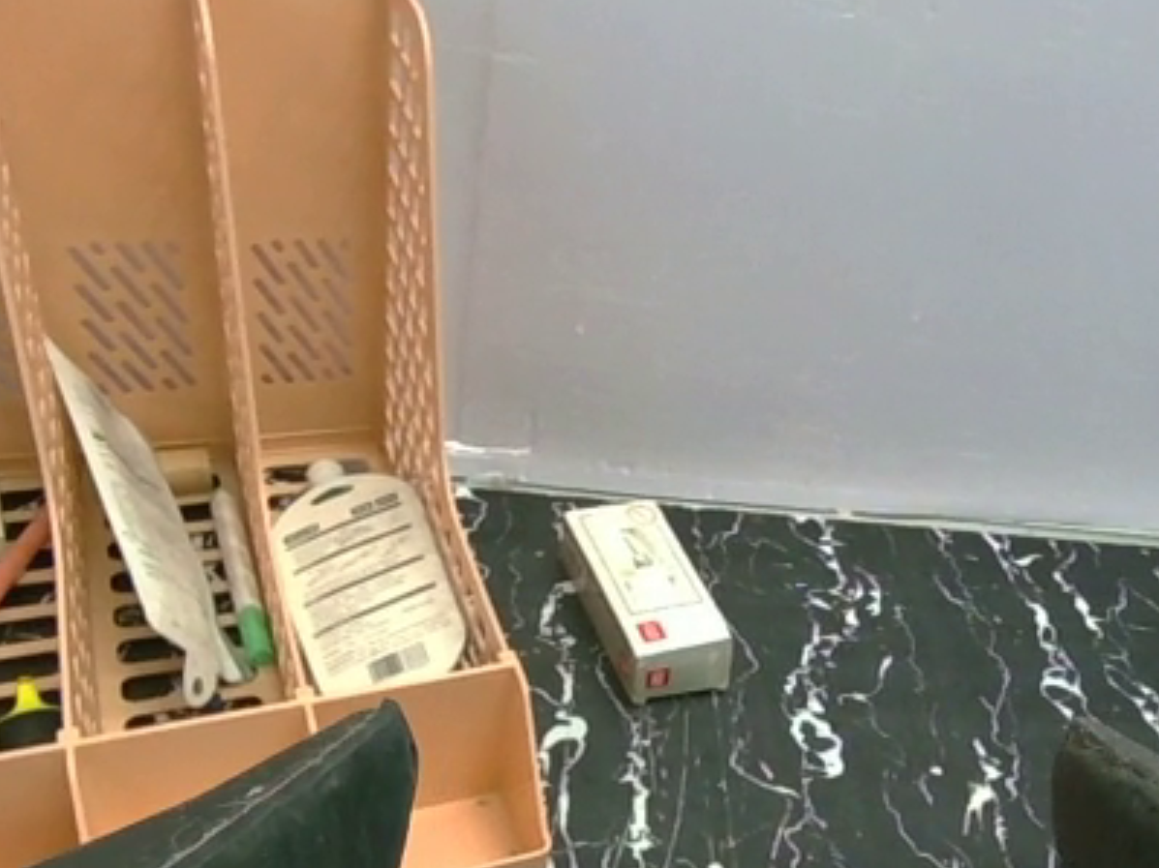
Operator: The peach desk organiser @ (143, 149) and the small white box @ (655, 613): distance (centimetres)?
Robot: Around 31.5cm, point to point.
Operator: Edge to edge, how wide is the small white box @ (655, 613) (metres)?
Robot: 0.058m, roughly.
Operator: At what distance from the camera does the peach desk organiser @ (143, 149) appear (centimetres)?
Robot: The camera is 50.7cm from the peach desk organiser @ (143, 149).
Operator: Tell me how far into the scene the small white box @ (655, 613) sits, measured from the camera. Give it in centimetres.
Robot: Approximately 57.7cm.
